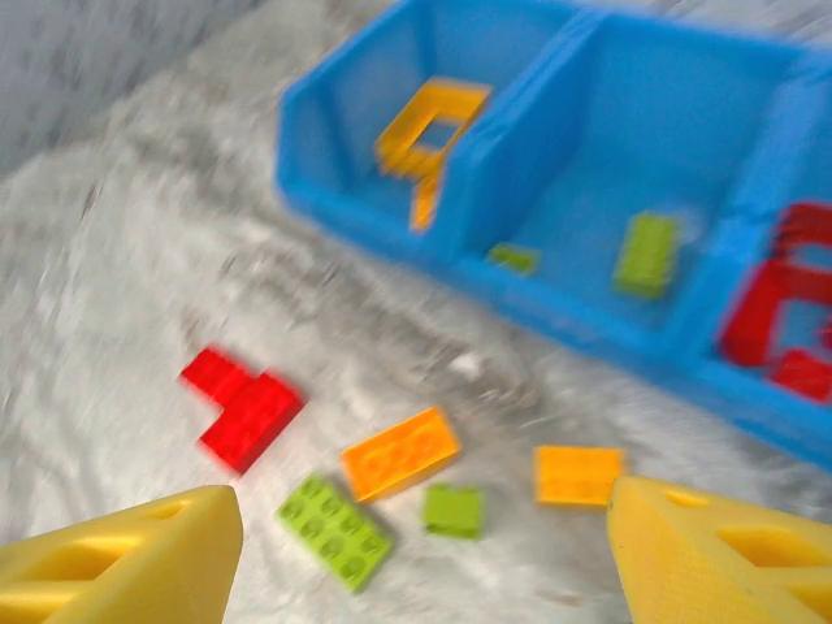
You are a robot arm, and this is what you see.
(1) From the camera's perspective, is 'to the left of the short orange brick at [579, 475]' a wrong description of where the small green brick at [454, 511] is?
Solution: No
(2) With x counting up from the image's left edge, would assigning the long orange brick at [401, 453]'s x to the short orange brick at [579, 475] by mistake give an x that is too small or too large?
Solution: Too small
